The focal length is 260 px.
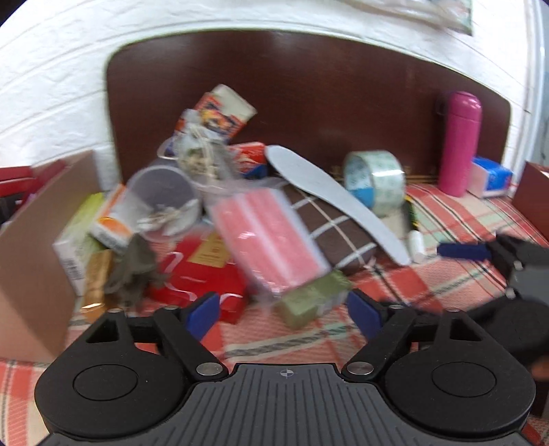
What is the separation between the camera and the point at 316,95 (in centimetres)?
31.7

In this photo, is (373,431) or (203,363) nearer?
(373,431)

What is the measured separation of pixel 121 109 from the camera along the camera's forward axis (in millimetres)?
253

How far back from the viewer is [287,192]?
0.917 feet

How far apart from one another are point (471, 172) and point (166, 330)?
0.545 metres

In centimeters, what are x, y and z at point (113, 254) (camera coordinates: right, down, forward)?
(-17.8, 2.3, 22.3)

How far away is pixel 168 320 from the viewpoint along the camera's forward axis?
8.2 centimetres

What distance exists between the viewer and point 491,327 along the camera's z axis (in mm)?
89

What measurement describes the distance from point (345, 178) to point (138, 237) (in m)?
0.282

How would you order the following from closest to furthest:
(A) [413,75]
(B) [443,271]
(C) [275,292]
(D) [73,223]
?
(C) [275,292] → (D) [73,223] → (B) [443,271] → (A) [413,75]

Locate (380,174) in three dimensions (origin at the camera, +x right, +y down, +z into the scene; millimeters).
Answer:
(114, -70, 288)

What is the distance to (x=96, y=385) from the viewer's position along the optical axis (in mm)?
43

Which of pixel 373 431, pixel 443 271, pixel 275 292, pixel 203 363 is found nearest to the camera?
pixel 373 431

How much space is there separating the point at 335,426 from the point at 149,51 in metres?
0.365

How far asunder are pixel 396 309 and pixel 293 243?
0.397ft

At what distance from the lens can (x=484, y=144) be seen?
0.442 meters

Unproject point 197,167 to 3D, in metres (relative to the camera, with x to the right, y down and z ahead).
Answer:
(-0.093, -0.070, 0.258)

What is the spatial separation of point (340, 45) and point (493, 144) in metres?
0.472

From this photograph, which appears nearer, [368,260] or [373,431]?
[373,431]

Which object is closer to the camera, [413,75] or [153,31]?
[153,31]

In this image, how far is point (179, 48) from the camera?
0.769 feet

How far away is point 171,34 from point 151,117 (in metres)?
0.114

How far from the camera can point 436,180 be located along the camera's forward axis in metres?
0.454
